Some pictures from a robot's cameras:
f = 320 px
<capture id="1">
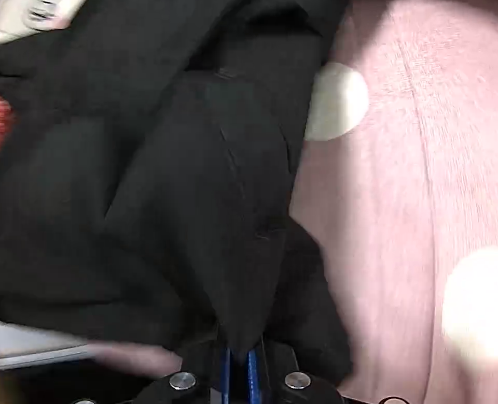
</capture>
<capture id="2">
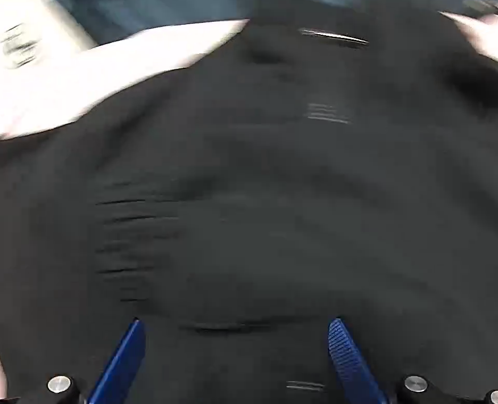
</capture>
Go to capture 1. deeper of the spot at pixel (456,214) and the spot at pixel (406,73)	the spot at pixel (406,73)
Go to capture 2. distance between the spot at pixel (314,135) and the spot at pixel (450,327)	7 in
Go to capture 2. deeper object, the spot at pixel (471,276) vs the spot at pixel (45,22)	the spot at pixel (45,22)
